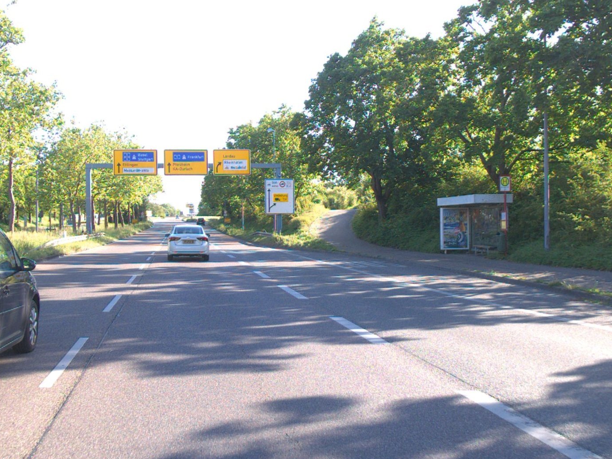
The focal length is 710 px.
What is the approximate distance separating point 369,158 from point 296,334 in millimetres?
28993

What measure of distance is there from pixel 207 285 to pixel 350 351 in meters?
9.11

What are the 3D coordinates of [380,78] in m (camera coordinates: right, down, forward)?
(3.87, -7.44, 37.22)

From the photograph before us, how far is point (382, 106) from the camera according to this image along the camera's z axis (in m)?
32.7

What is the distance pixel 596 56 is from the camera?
69.6 feet

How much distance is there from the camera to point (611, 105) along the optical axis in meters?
24.6

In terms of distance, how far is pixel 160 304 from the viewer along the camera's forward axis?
13.1m

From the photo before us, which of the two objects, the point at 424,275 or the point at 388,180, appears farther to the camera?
the point at 388,180

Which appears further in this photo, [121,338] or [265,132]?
[265,132]

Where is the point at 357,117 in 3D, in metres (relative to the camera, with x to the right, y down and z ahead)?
(2.64, -5.50, 36.92)

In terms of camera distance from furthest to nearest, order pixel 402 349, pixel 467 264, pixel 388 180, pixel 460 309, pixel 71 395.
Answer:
1. pixel 388 180
2. pixel 467 264
3. pixel 460 309
4. pixel 402 349
5. pixel 71 395

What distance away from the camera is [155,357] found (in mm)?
7921

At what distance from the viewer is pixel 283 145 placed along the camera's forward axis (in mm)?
62375

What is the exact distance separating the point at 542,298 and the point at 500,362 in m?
7.54

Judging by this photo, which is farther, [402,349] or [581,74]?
[581,74]

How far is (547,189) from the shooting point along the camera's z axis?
28357 millimetres

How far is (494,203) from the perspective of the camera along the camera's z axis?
31315mm

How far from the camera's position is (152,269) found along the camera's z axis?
22.9 meters

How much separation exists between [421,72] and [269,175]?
34699 mm

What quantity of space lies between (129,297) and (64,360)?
677cm

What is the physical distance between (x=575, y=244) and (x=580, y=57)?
579 cm

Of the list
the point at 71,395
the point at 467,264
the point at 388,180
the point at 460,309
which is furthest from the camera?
the point at 388,180

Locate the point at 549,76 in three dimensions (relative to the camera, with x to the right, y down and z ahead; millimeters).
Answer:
(7777, -4671, 23207)
